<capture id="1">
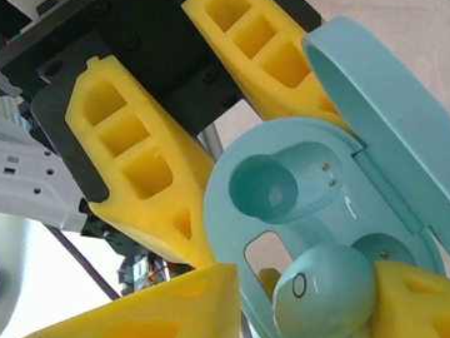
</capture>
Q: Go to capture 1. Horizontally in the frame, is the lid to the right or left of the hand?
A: Right
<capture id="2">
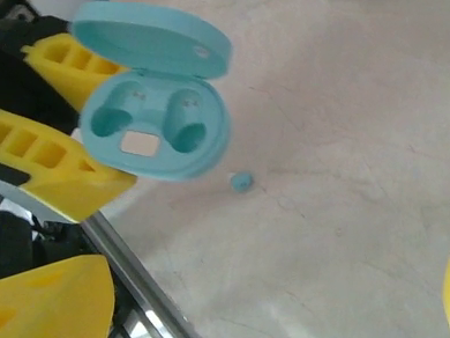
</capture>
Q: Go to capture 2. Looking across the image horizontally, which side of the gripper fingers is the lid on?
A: Left
